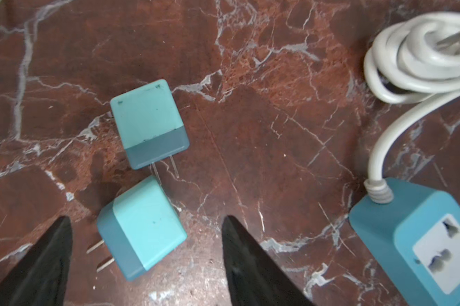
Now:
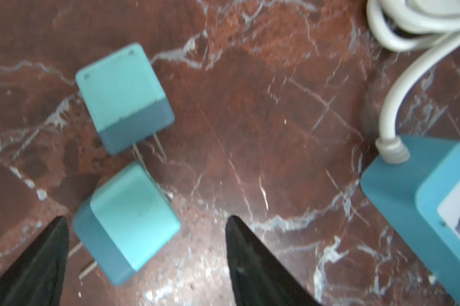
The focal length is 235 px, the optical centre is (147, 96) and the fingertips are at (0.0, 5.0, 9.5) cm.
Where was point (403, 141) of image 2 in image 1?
[388, 184]
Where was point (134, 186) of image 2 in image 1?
[150, 197]
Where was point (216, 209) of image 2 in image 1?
[218, 226]
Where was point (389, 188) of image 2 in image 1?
[374, 224]
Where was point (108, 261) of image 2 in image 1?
[124, 259]
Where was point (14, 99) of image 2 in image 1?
[54, 112]
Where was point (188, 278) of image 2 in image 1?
[189, 284]
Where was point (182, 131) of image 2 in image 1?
[193, 154]
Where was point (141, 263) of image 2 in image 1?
[151, 264]
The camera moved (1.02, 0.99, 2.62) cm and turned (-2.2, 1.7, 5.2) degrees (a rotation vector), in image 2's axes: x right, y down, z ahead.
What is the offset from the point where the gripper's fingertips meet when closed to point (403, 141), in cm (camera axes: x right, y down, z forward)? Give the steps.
In image 1: (388, 184)
Lens distortion: small
Without the rotation = (388, 184) rotated by (2.2, -1.7, -5.2) degrees = (378, 151)
Shift in x = 378 - 403 = -25 px
Pixels from centre = 378 - 147 = 231 px
Depth = (focal length * move right - pixels from centre * move ahead) / shift = (235 * 1.02 - 231 * 2.62) / (-25) = (239.7 - 605.22) / (-25) = -365.52 / (-25) = 14.6 cm
Right of the camera = (x - centre x) * depth / focal length = (403 - 147) * 14.6 / 235 = 15.9 cm
Down from the camera = (y - centre y) * depth / focal length = (141 - 96) * 14.6 / 235 = 2.8 cm
Offset = (right, down, depth) - fingertips = (15.9, 2.8, 14.6) - (0.0, 5.0, 9.5) = (15.9, -2.2, 5.1) cm
If I closed now, would that point be between the fingertips? no
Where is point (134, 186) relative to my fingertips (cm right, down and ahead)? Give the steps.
In image 1: (150, 197)
Lens distortion: small
Without the rotation = (150, 197) rotated by (2.2, -1.7, -5.2) degrees = (152, 186)
Shift in x = 152 - 134 = 18 px
Pixels from centre = 152 - 147 = 5 px
Depth = (focal length * move right - pixels from centre * move ahead) / shift = (235 * 1.02 - 5 * 2.62) / 18 = (239.7 - 13.1) / 18 = 226.6 / 18 = 12.6 cm
Right of the camera ≈ -0.7 cm
Down from the camera ≈ 4.6 cm
Offset = (right, down, depth) - fingertips = (-0.7, 4.6, 12.6) - (0.0, 5.0, 9.5) = (-0.7, -0.4, 3.1) cm
If I closed now, would that point be between the fingertips? no
